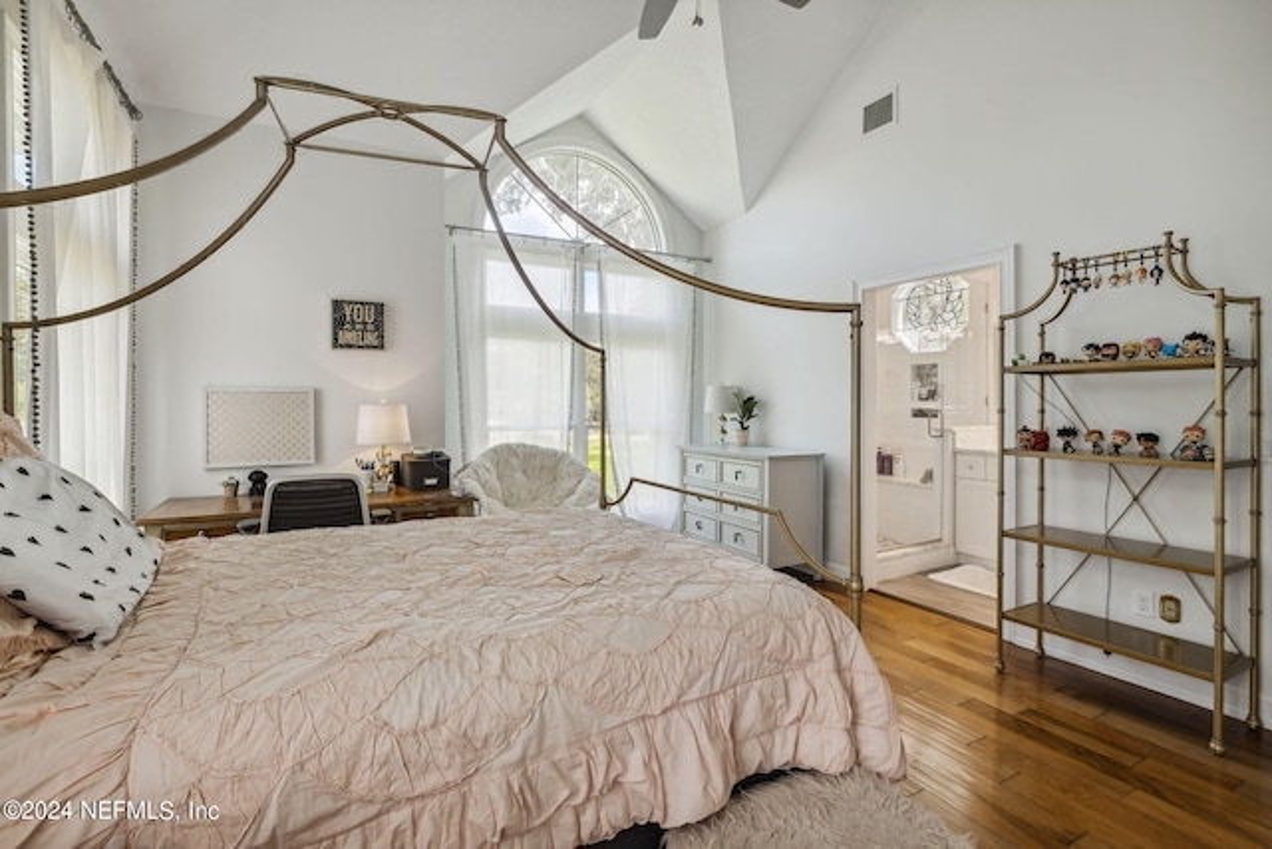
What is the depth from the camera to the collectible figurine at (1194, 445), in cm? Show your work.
Opposite edges: (1171, 452), (1213, 452)
Actual size across the line of sight ~ 16.9 cm
Size in pixels = 1213 - 1171 = 42 px
Focal length ~ 630 px
Distance from the camera = focal length * actual size / size in pixels = 630 * 16.9 / 42 = 253.5 cm
